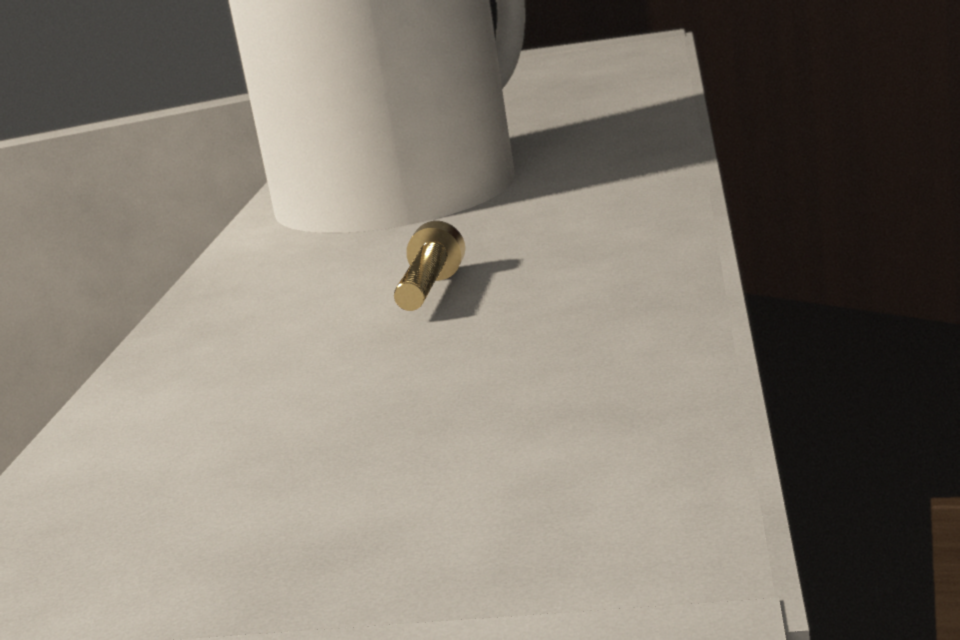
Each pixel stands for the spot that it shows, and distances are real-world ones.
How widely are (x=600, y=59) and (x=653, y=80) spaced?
0.216 ft

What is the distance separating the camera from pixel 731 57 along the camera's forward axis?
13.521 feet

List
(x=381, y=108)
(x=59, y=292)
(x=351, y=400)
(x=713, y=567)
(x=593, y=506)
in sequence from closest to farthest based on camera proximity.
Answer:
(x=713, y=567), (x=593, y=506), (x=351, y=400), (x=381, y=108), (x=59, y=292)

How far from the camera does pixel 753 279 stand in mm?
4363

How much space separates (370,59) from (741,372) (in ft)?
0.574

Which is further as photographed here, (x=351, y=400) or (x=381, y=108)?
(x=381, y=108)

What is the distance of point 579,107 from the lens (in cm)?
54.9

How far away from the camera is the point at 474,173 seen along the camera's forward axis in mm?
437

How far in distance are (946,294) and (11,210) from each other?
11.798ft

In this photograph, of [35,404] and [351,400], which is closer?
[351,400]

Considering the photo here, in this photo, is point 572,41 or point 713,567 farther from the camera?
point 572,41

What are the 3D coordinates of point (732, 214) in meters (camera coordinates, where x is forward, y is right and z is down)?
(4.327, 0.791, -0.331)

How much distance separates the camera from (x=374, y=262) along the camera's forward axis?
400mm

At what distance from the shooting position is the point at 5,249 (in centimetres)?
67.9

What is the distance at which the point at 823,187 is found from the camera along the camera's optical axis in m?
4.067

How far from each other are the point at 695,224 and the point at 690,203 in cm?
2.1

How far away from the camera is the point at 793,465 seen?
330.0cm

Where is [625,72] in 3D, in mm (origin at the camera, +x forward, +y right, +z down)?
(600, 63, -108)

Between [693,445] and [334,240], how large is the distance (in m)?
0.192

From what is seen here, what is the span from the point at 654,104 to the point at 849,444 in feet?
9.729

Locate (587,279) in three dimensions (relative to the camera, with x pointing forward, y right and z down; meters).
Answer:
(0.359, 0.028, -0.011)

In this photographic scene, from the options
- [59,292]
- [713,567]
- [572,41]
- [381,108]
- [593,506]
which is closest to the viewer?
[713,567]

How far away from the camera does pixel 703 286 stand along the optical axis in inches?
13.44
